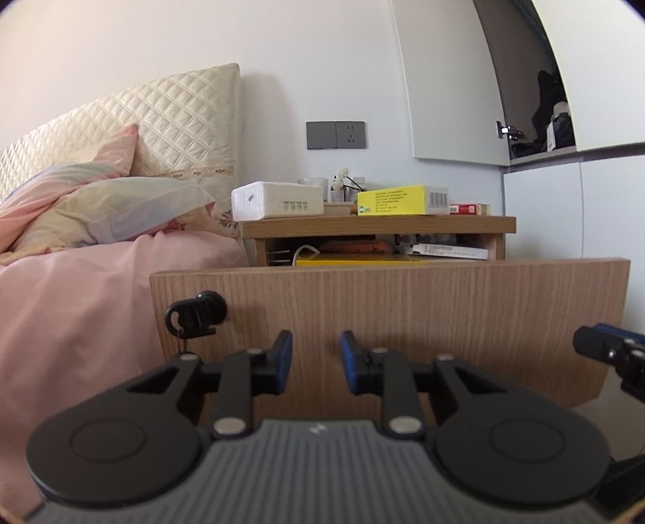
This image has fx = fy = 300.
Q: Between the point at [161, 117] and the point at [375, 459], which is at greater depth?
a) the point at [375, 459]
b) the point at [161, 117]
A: b) the point at [161, 117]
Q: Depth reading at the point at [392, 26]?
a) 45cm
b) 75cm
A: b) 75cm
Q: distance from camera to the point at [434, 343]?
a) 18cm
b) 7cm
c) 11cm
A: a) 18cm
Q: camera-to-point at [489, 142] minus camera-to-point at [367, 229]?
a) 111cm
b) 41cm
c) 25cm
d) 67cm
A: b) 41cm
